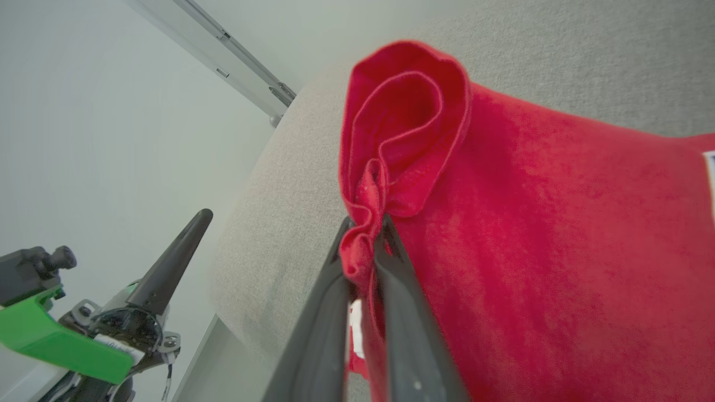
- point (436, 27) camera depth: 36cm
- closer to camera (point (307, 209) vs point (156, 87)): point (307, 209)
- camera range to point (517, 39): 25cm
